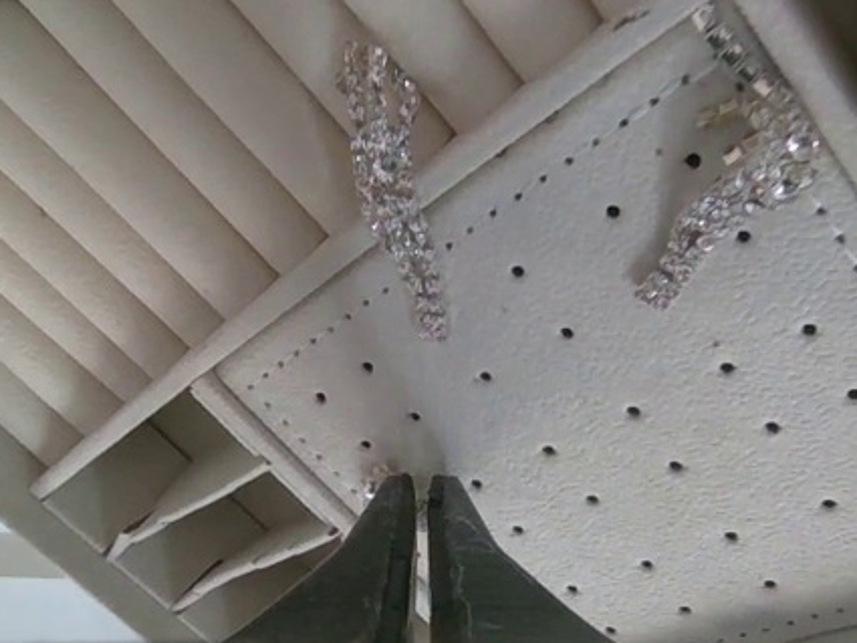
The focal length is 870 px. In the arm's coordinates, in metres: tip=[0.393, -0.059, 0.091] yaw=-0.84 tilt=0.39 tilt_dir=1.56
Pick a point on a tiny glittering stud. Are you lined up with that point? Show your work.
Tiny glittering stud: at (380, 91)
Where the gripper would land: (432, 470)
Offset right in the picture ~ -0.007 m
Offset up in the picture ~ 0.068 m
Picture right, in the arm's axes = (cos(yaw), sin(yaw)) = (cos(-0.84), sin(-0.84)) = (0.667, -0.745)
Picture up, in the arm's axes = (-sin(yaw), cos(yaw)) = (0.745, 0.667)
Move = offset right * picture right + offset up * picture up = -0.007 * (0.667, -0.745) + 0.068 * (0.745, 0.667) = (0.046, 0.051) m
Target = tip + move = (0.393, -0.059) + (0.046, 0.051) = (0.439, -0.008) m
Length of the move = sqrt(0.046**2 + 0.051**2) = 0.069 m
Lined up (within 0.02 m)? 0.069 >= 0.02, so no
